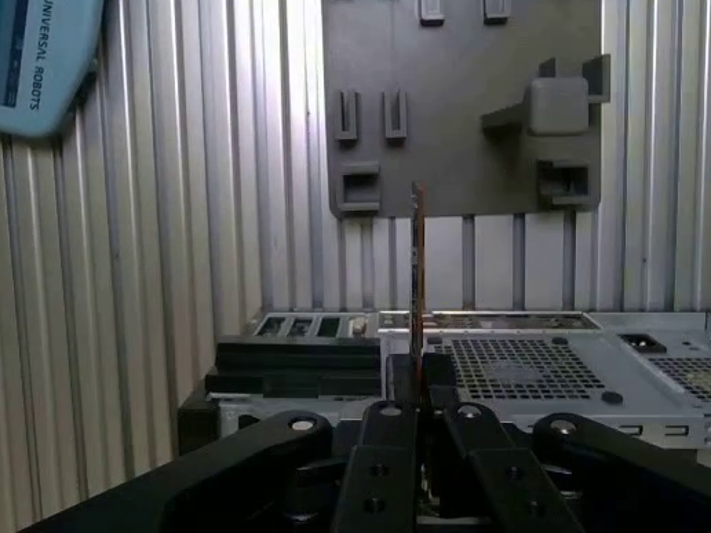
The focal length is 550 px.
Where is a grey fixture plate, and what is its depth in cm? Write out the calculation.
Position in the image: (466, 68)
Edges: (324, 70), (608, 61)
Apparent size = sqrt((608 - 324)^2 + (70 - 61)^2) = 284 px
Physical size: about 20.0 cm
Distance from the camera = focal length * physical size / apparent size = 550 * 20.0 / 284 = 38.7 cm
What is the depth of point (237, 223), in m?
0.424
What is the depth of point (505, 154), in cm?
41.0
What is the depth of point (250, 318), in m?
0.428
